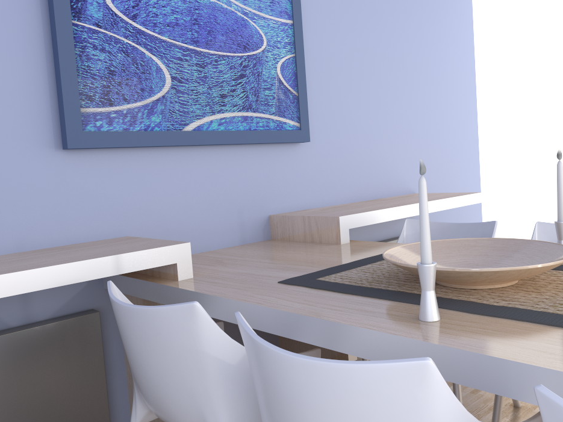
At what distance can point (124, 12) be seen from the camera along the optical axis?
2.06 metres

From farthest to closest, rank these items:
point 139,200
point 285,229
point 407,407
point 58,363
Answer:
point 285,229 > point 139,200 > point 58,363 > point 407,407

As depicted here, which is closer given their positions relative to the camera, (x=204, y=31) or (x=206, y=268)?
(x=206, y=268)

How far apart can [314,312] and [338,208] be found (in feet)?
4.96

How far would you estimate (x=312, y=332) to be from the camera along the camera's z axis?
1.24 meters

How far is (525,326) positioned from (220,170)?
5.38ft

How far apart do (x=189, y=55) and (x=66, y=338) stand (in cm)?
123

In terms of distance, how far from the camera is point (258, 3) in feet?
8.24

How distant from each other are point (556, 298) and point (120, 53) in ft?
5.56

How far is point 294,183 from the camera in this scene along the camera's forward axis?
9.11ft

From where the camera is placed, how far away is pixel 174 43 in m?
2.21

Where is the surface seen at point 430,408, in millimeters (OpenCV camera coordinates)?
(210, 278, 756)

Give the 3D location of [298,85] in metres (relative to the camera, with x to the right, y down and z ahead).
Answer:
(0.09, -0.64, 2.69)

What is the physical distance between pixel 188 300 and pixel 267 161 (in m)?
1.16

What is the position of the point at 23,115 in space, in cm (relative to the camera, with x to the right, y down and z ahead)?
(-91, -34, 187)

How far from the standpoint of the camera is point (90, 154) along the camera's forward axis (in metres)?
2.04

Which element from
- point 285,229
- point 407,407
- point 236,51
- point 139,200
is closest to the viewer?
point 407,407

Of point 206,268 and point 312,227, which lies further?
point 312,227

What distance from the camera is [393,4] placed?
3349 millimetres

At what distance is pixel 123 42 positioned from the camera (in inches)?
80.8

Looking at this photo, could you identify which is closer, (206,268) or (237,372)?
(237,372)

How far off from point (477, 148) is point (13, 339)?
344 cm

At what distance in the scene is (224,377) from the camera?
3.97 ft
